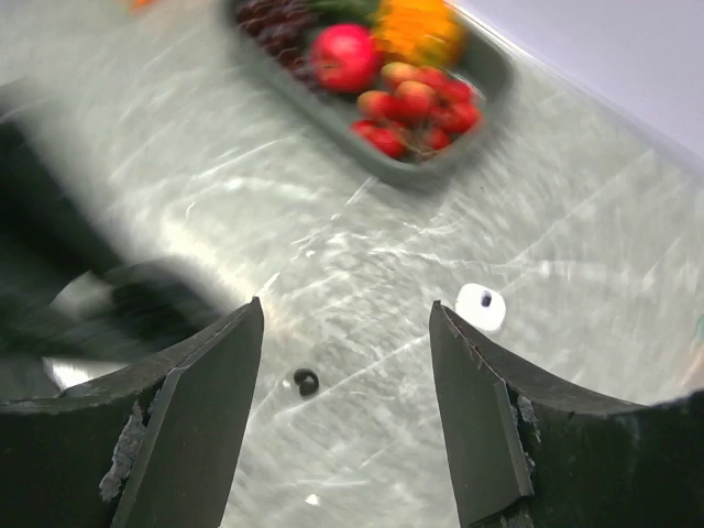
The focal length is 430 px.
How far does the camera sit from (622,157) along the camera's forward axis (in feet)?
2.006

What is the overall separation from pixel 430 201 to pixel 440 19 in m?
0.218

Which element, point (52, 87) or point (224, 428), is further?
point (52, 87)

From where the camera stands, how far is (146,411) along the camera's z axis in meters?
0.070

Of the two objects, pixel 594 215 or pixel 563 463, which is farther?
pixel 594 215

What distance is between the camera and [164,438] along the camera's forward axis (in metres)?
0.076

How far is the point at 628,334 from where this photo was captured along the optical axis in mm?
507

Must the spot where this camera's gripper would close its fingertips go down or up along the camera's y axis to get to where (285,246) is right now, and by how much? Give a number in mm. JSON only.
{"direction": "up", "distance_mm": 35}

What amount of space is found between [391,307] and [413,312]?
25mm

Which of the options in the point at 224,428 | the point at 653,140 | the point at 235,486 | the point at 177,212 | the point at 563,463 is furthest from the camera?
the point at 653,140

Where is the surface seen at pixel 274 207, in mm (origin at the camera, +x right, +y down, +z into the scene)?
(-98, -62, 497)

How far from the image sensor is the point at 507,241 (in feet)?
1.735

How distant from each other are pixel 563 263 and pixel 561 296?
0.145 ft

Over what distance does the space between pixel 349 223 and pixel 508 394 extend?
17.13 inches

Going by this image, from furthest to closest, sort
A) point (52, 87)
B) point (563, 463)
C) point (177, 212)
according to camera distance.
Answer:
point (52, 87), point (177, 212), point (563, 463)

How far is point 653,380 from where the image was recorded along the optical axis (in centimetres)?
49.0

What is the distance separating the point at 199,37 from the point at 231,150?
186 millimetres

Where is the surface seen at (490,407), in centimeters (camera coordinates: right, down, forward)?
(2.4, 2.7, 7.9)

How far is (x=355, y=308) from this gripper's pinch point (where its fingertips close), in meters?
0.320

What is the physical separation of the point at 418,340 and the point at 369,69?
0.330 m

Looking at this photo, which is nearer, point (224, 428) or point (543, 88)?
point (224, 428)

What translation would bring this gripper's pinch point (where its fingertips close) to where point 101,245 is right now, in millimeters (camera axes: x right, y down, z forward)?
(-108, -25, 39)

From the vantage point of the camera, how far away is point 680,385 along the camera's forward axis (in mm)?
492

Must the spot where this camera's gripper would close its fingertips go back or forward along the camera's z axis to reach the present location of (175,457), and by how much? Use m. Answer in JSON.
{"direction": "back", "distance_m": 0.068}

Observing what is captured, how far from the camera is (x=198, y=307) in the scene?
0.192 meters

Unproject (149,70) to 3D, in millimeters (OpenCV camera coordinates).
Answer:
(-267, -241, 541)

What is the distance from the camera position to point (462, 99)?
0.522m
